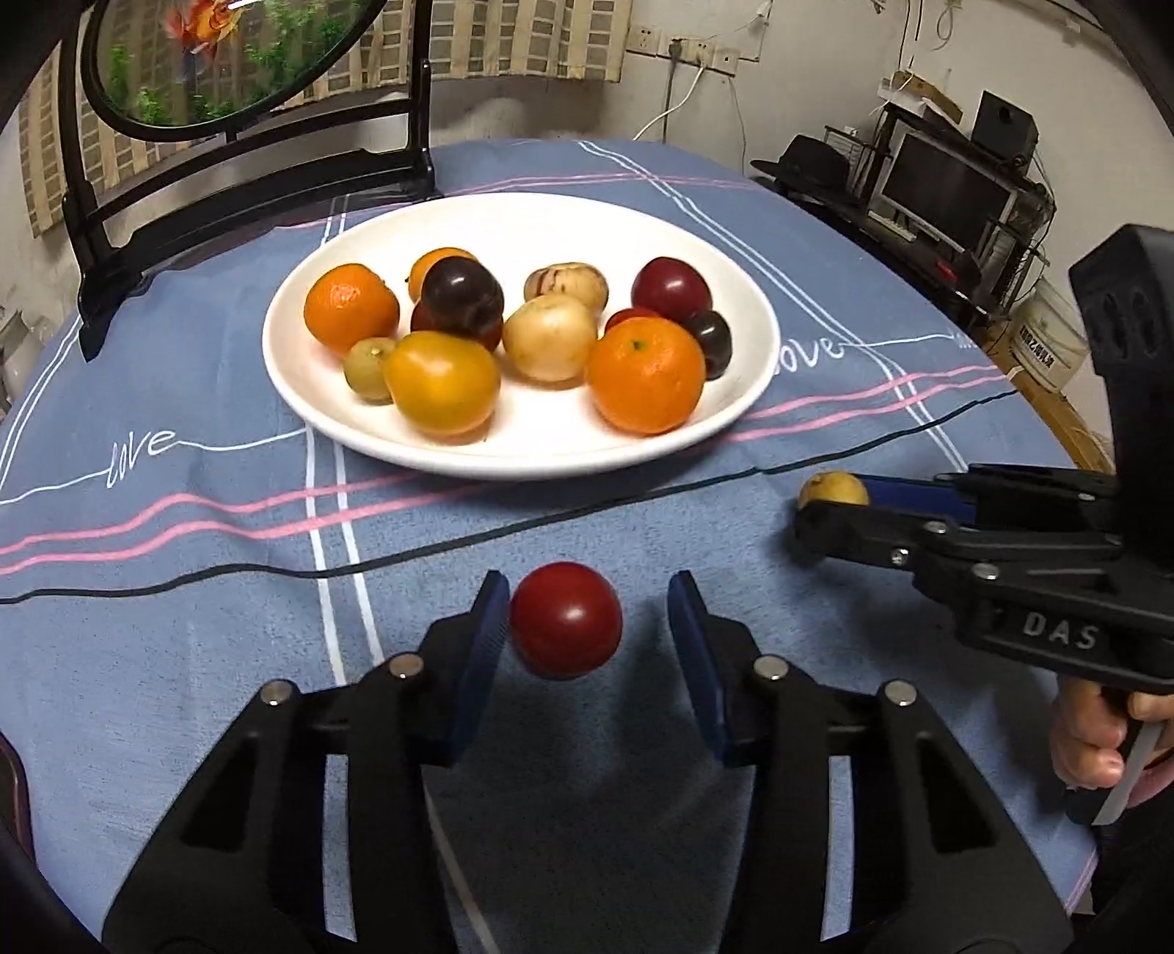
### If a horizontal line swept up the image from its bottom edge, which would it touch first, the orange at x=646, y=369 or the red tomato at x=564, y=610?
the red tomato

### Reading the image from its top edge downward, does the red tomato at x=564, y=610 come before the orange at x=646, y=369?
no

